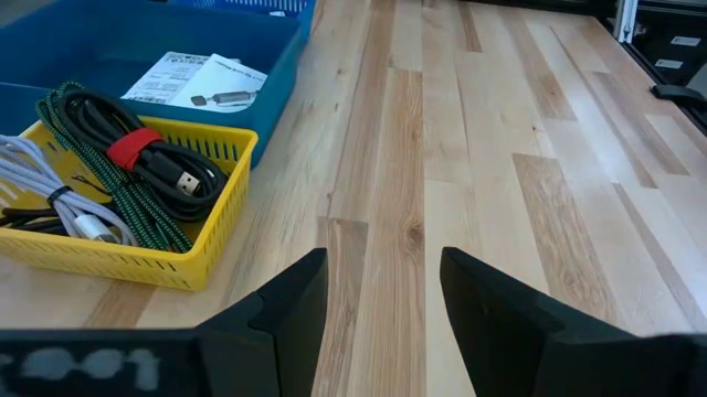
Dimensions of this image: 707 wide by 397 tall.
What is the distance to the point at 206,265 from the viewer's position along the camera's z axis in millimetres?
218

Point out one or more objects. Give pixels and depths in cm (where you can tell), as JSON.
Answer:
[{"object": "red strap", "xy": [132, 148], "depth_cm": 22.4}, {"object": "black cable", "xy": [166, 165]}, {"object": "white cable", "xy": [55, 199]}, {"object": "green braided cable", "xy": [106, 170]}]

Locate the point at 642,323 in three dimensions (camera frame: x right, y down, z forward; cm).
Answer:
(19.4, 8.2, 24.0)

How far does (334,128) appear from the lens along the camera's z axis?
363 millimetres

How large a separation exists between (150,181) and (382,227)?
16.3 cm

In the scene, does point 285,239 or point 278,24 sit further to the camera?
point 278,24

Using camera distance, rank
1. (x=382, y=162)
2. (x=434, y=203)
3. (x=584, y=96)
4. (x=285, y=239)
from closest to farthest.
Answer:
(x=285, y=239) → (x=434, y=203) → (x=382, y=162) → (x=584, y=96)

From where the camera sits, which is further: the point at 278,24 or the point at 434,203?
the point at 278,24

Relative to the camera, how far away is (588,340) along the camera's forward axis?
0.06 meters

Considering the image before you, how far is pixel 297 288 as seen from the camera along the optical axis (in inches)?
3.01

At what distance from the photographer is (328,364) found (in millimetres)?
208

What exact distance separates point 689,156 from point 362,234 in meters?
0.37

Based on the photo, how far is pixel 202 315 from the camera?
22.1cm

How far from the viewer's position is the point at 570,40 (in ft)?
1.85

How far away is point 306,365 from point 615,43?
717mm

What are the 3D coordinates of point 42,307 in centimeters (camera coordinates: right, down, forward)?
(-19.2, 6.4, 21.7)

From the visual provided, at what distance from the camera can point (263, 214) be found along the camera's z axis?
28.0 centimetres

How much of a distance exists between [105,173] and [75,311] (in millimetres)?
87
